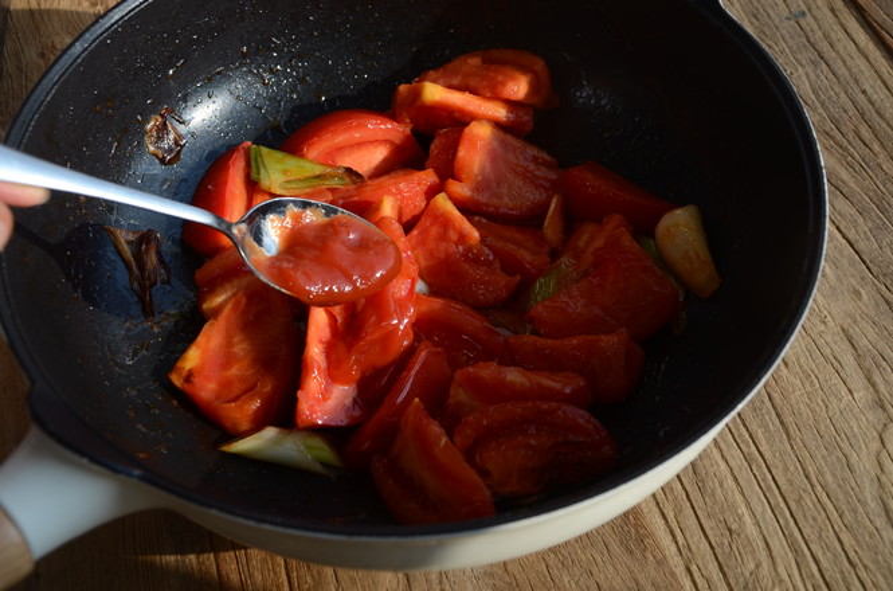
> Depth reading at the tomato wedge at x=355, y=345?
about 44.9 centimeters
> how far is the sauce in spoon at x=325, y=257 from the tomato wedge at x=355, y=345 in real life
about 3.4 centimeters
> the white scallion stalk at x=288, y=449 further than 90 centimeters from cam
no
